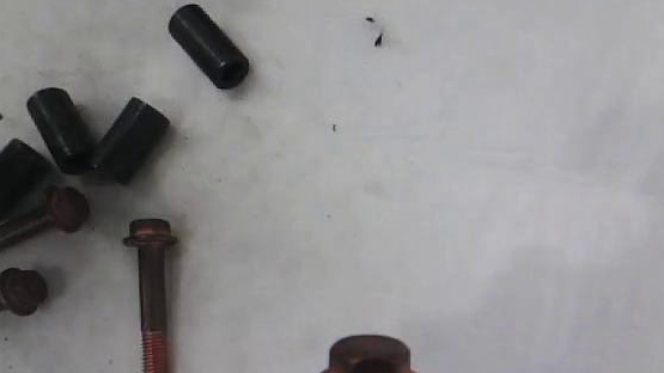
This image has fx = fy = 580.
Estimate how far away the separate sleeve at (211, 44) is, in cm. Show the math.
True size ≈ 1.7 cm
Endpoints: (193, 60), (224, 33)
Size in the image = √((224 - 193)² + (60 - 33)²) = 41 px
Depth = focal length · true size / size in the image = 580 · 1.7 / 41 = 24.0 cm
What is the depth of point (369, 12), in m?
0.24
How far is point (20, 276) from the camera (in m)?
0.23
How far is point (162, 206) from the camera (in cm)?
24.0
